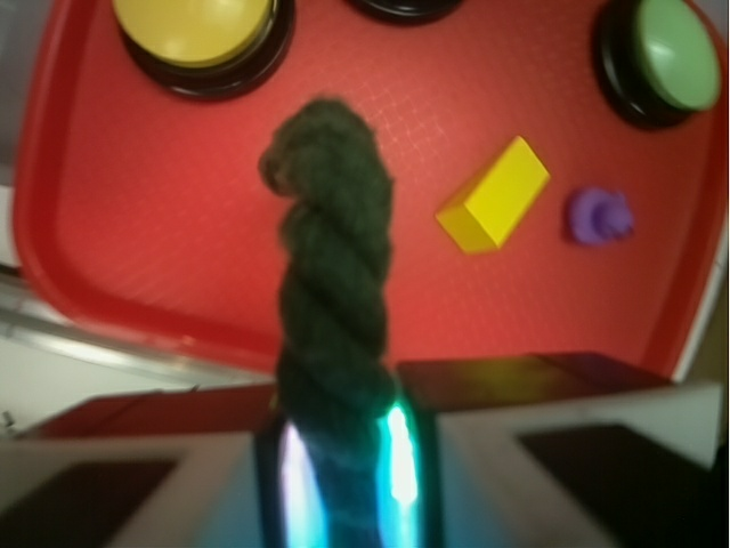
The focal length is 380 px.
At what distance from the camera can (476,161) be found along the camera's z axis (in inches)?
7.79

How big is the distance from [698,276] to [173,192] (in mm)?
316

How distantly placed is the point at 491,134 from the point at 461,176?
27 mm

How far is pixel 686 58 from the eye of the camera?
0.527ft

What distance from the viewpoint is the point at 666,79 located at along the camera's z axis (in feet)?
0.544

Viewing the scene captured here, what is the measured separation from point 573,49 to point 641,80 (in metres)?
0.038

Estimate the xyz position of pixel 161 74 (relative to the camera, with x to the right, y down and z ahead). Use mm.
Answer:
(-83, -92, 162)

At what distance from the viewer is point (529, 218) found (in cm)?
20.7

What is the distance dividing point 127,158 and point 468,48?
181 mm

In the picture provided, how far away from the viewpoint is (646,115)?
189 mm

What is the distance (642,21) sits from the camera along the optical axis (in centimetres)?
15.6

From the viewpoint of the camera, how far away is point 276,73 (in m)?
0.180

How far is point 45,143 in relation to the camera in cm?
17.1

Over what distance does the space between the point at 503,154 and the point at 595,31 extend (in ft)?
0.297

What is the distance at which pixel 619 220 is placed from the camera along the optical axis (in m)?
0.185

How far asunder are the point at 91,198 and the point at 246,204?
3.15 inches

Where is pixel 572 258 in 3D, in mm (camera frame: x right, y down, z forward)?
(132, -12, 216)

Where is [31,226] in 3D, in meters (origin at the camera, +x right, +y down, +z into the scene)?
(-0.159, -0.027, 0.177)
